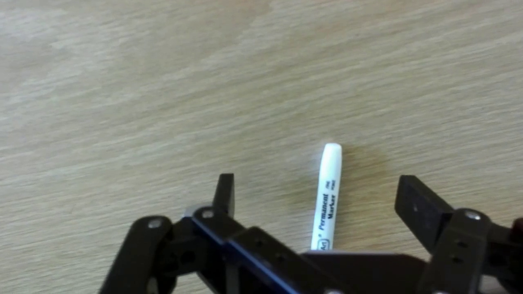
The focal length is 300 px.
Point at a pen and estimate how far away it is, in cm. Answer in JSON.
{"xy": [328, 196], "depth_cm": 16.9}
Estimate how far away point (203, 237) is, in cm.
10.8
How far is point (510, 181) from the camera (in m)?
0.184
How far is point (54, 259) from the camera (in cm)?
19.0
